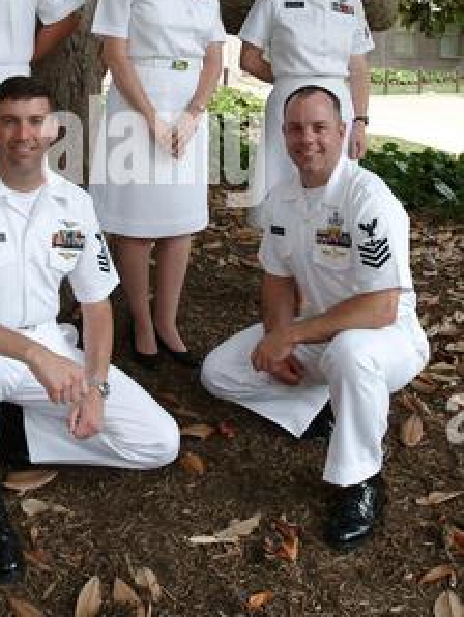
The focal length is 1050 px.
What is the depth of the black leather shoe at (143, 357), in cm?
424.4
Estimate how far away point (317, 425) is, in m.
3.77
